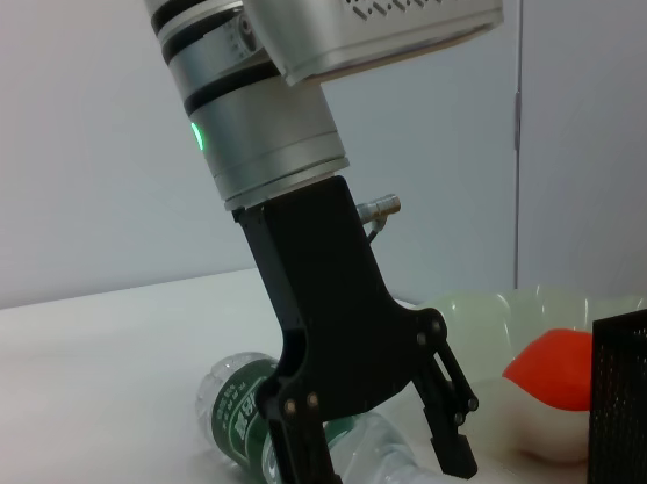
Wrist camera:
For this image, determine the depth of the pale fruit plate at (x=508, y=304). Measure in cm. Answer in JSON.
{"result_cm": 53.7}
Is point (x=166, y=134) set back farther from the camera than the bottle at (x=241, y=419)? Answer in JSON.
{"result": true}
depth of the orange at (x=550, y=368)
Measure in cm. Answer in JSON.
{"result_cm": 38.8}
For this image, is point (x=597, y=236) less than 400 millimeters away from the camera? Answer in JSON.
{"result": false}
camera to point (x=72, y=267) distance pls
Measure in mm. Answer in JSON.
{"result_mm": 817}
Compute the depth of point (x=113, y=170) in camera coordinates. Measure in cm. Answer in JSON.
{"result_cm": 82.2}
